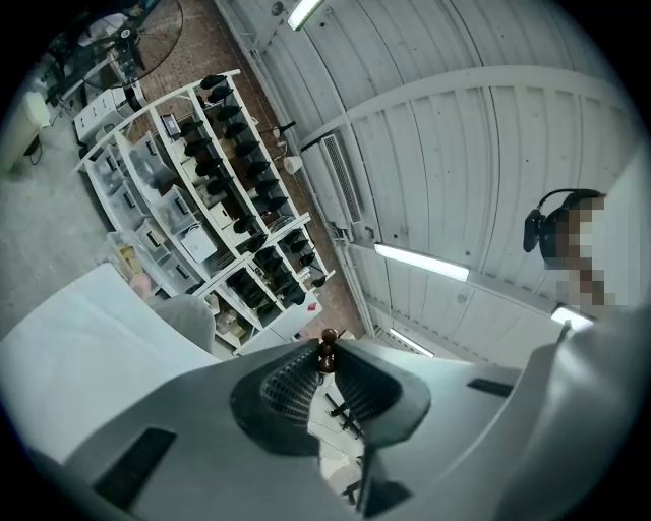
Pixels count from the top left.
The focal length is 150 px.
[request] What's the distance from my viewpoint to the spot at column 280, row 162 in meters?
[reply] 1.89
[request] Roughly how far is the spot at column 205, row 249 from the spot at column 258, row 305 in the actual scene in meters?
[reply] 1.03
[request] distance from camera to the spot at column 205, row 249 in meters?
[reply] 1.49
[request] In this picture, how far from the camera is the spot at column 390, row 187 in meters?
[reply] 1.96
[request] the spot at column 409, row 165 or the spot at column 363, row 252 nearer to camera
[reply] spot at column 409, row 165
[request] How far away does the spot at column 399, row 182 sit from the point where this was shot in meters?
[reply] 1.80
[request] Estimate how far from the lens the spot at column 258, row 305 is. Report lengths in meters.
[reply] 2.06
